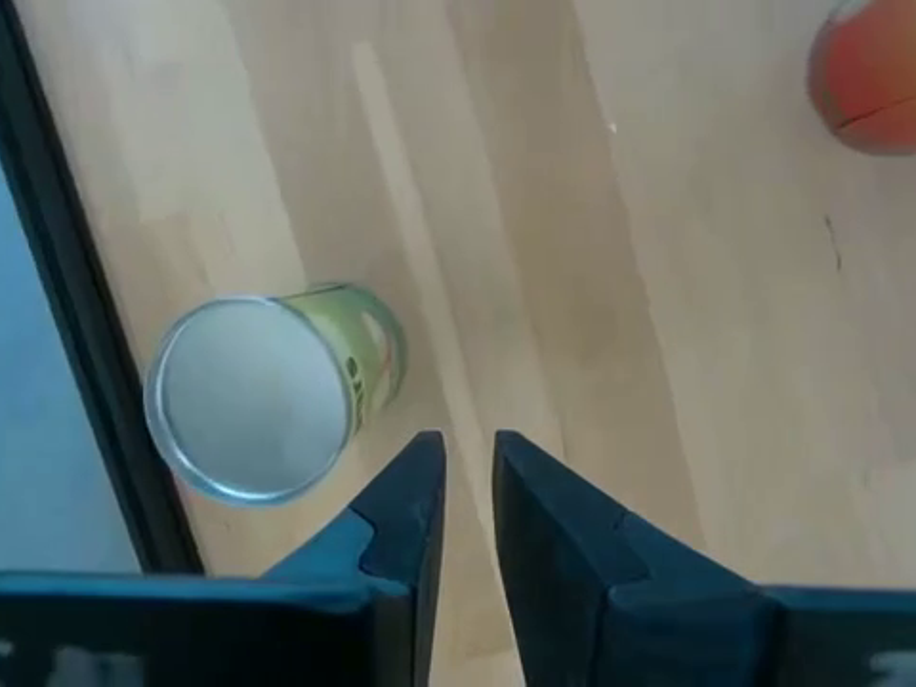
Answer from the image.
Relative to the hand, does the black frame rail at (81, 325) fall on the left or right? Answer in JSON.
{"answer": "left"}
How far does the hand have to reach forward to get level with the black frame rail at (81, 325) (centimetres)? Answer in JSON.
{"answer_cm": 18.3}
